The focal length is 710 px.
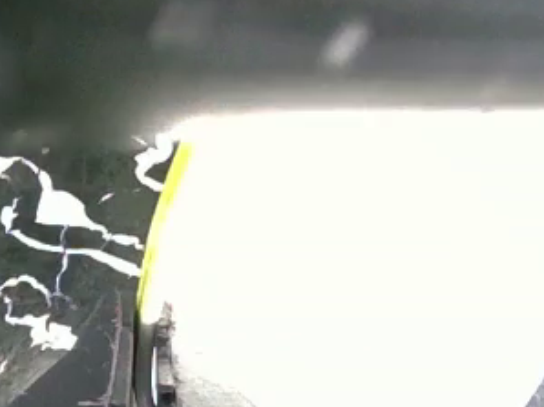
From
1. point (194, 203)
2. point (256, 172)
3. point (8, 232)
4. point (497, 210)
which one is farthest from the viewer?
point (8, 232)

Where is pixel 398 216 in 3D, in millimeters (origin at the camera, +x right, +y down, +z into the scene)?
(29, 3, 171)

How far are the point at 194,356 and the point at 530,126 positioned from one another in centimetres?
8.7

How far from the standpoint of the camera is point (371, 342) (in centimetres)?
17.3

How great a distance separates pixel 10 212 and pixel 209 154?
162mm

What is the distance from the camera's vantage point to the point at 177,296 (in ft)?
0.418

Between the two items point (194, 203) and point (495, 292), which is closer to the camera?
point (194, 203)

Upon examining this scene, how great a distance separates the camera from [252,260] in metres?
0.152

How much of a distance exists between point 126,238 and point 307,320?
0.403ft

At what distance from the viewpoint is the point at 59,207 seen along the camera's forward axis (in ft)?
0.863

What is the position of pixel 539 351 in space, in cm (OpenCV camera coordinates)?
(6.0, 3.4, 17.3)

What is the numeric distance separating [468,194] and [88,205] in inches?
5.89

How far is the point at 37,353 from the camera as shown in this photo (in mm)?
263

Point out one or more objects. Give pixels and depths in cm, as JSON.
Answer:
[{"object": "bowl", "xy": [397, 272], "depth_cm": 17.4}]

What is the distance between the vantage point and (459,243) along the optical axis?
17.3 centimetres

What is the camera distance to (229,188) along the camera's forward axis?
0.141 metres

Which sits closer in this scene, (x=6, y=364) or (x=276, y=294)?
(x=276, y=294)

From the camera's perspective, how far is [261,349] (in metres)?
0.158
